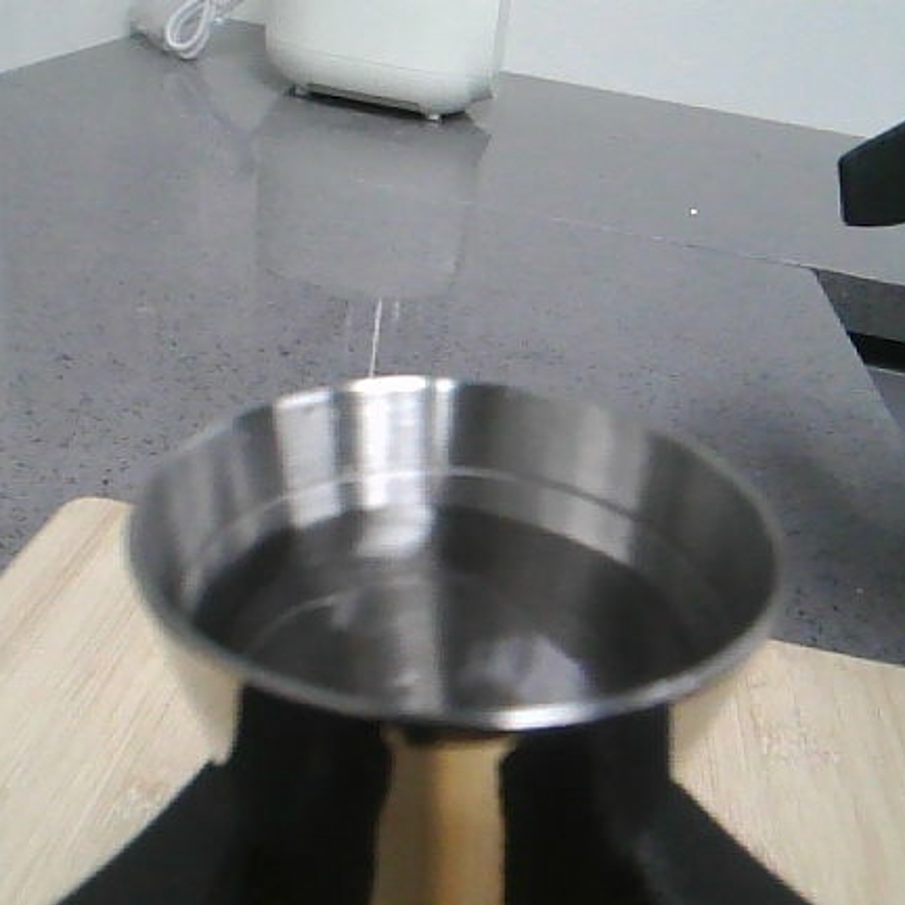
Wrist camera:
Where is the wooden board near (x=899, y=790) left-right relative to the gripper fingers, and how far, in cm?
Something like 11.6 centimetres right.

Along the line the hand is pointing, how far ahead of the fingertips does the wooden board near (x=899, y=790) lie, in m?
Roughly 0.111 metres ahead of the tips.

